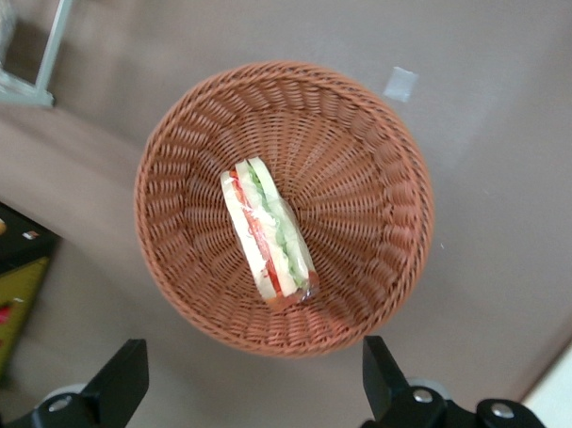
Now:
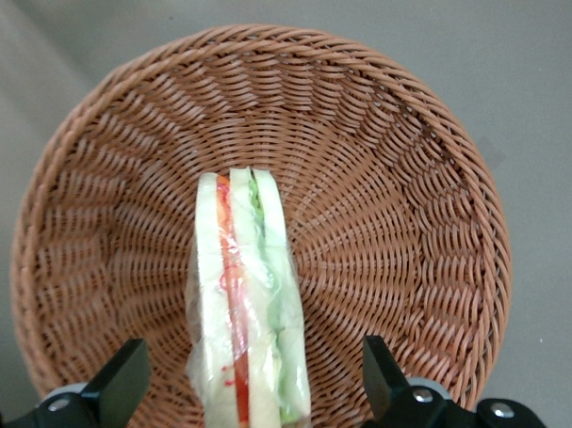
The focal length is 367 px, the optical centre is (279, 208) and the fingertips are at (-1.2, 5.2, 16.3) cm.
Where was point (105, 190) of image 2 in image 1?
[179, 170]
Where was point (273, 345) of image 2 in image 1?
[282, 252]
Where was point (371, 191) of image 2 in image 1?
[349, 158]
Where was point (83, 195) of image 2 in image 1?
[168, 174]
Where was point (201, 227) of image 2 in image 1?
[229, 205]
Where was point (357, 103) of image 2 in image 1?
[333, 103]
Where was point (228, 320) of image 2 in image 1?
[257, 248]
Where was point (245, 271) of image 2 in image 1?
[259, 221]
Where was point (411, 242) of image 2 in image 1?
[377, 193]
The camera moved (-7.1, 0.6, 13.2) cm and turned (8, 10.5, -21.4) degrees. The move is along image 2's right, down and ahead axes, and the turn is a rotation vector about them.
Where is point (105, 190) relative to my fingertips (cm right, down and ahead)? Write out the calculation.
Same point in image 1: (179, 170)
Lens distortion: too large to triangulate
Depth by eye ≈ 24.5 cm
Right of the camera ≈ -11.8 cm
Down from the camera ≈ -1.2 cm
Offset = (right, down, depth) − fingertips = (-11.8, -1.2, 24.5) − (-1.2, 5.2, 16.3) = (-10.6, -6.4, 8.2) cm
Would closing now pinch that exact spot? no
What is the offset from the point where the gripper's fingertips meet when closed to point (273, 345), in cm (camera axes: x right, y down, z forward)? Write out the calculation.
Same point in image 1: (282, 252)
Lens distortion: small
Corrected for the turn = (282, 252) rotated by (-8, -10.5, 21.4) degrees = (188, 291)
Disparity in x = 188 − 273 = -85 px
Pixels from centre = 188 − 279 = -91 px
Depth = (focal length × move right − pixels from centre × move ahead) ÷ disparity = (367 × (-7.1) − (-91) × 13.2) ÷ (-85) = (-2605.7 − (-1201.2)) ÷ (-85) = -1404.5 ÷ (-85) = 16.5 cm
Right of the camera = (x − centre x) × depth ÷ focal length = (273 − 279) × 16.5 ÷ 367 = -0.3 cm
Down from the camera = (y − centre y) × depth ÷ focal length = (345 − 208) × 16.5 ÷ 367 = 6.2 cm
Offset = (right, down, depth) − fingertips = (-0.3, 6.2, 16.5) − (-1.2, 5.2, 16.3) = (0.9, 1.0, 0.2) cm
Would closing now pinch that exact spot? maybe
